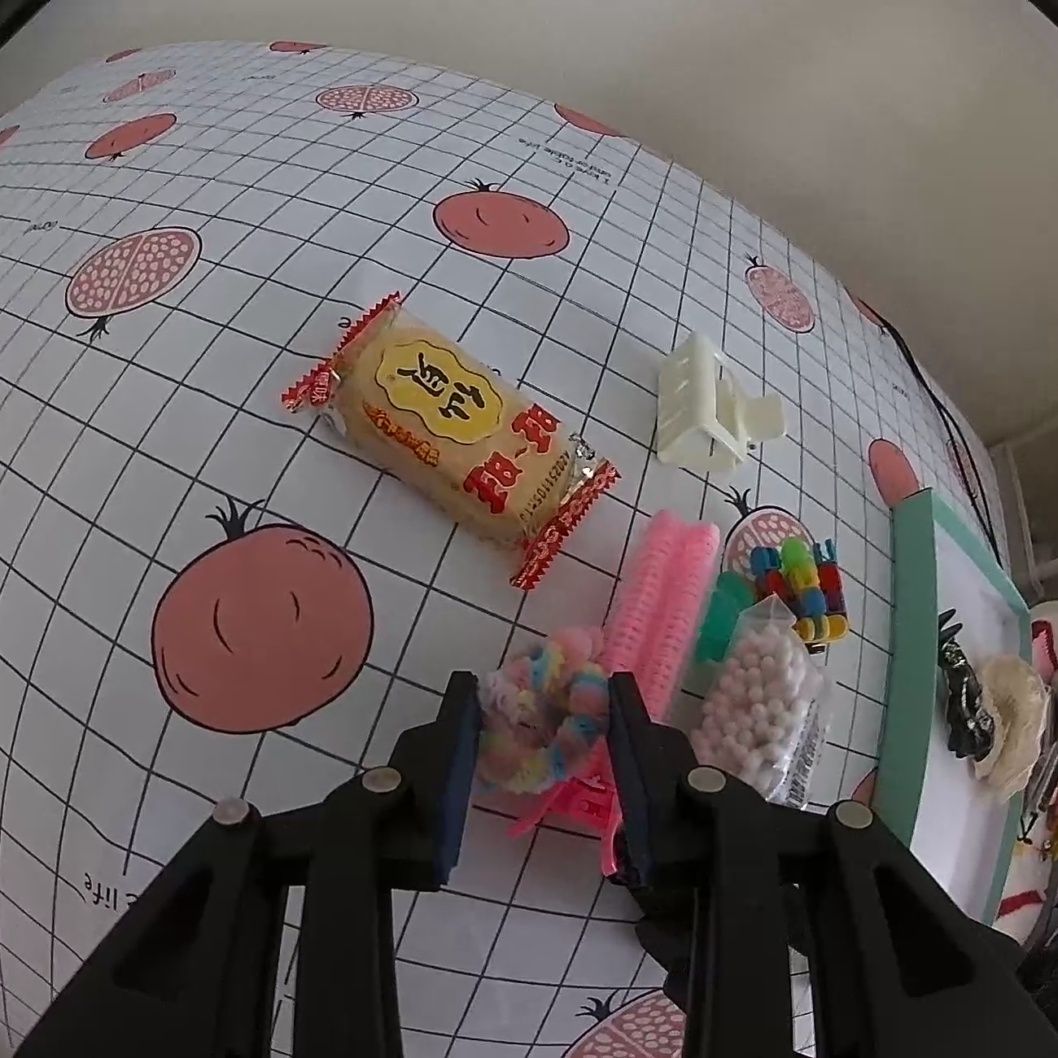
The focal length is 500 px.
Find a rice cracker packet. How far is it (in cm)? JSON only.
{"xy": [398, 387], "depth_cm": 13.6}
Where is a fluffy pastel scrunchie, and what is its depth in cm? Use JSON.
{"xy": [547, 699], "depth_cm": 11.1}
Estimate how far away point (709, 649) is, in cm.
16.7
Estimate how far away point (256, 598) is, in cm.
13.1
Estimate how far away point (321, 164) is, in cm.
18.6
